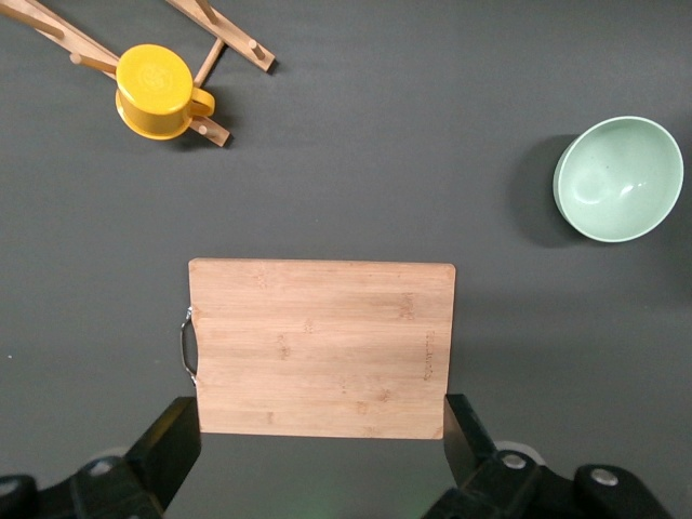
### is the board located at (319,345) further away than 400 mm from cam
yes

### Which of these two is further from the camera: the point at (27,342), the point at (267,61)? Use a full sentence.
Measured from the camera, the farther of the point at (27,342) and the point at (267,61) is the point at (27,342).

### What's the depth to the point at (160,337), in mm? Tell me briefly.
The point at (160,337) is at a depth of 549 mm.

